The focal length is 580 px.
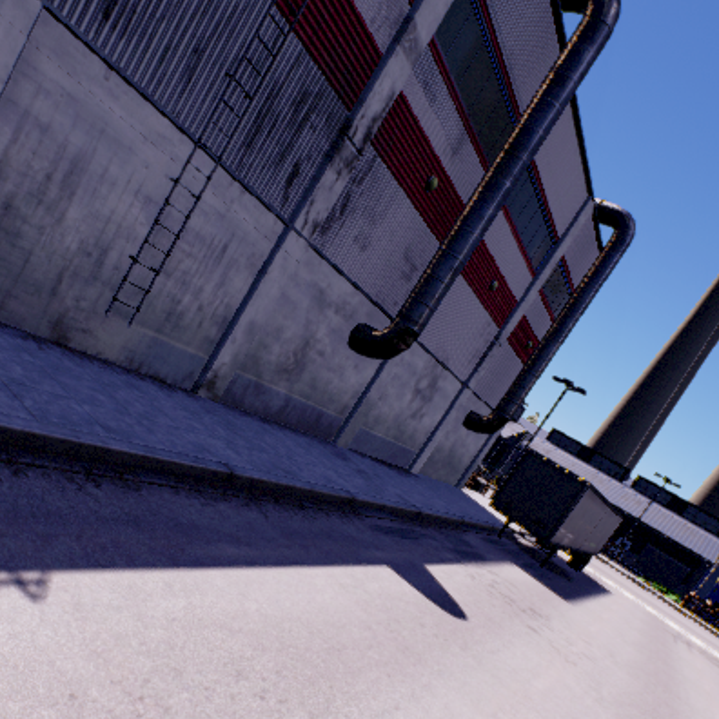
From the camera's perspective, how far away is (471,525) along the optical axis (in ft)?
79.3

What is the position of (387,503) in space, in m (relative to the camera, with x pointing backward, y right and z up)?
(-16.27, 0.75, -4.15)

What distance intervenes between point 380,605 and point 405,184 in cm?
1293

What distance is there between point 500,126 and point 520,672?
1709cm

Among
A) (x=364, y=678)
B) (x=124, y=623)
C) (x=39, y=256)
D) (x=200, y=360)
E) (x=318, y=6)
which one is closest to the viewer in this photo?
(x=124, y=623)

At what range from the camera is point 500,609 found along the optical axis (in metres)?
13.6

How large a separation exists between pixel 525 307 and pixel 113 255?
21.9 metres

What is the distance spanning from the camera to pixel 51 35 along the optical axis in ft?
30.9

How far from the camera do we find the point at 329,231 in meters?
16.6

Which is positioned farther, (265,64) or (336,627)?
(265,64)

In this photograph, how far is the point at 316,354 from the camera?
61.2 ft

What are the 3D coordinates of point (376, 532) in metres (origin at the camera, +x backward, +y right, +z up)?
(-13.50, 0.38, -4.15)

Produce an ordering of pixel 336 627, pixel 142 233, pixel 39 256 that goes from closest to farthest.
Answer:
pixel 336 627
pixel 39 256
pixel 142 233

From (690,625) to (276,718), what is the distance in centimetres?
5158

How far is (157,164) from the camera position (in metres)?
11.7

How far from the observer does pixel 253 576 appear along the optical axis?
23.4 ft

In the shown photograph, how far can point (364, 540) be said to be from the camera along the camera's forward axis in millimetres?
12181

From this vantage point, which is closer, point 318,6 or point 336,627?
point 336,627

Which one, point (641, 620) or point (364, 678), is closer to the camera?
point (364, 678)

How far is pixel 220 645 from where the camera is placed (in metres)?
5.21

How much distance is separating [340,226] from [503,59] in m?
7.30

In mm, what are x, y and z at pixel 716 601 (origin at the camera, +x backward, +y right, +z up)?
(-62253, 36541, -25480)

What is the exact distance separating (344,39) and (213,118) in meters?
3.84
